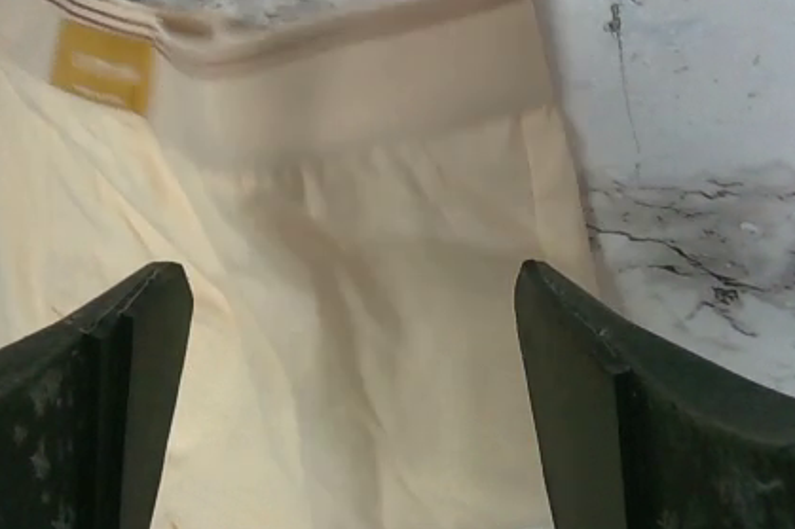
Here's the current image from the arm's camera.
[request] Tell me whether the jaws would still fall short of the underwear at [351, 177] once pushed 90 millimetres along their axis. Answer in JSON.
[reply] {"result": false}
